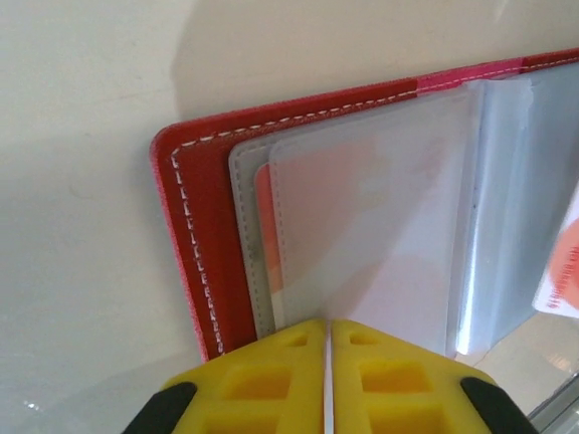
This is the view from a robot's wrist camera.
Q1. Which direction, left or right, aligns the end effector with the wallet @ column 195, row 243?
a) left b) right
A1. a

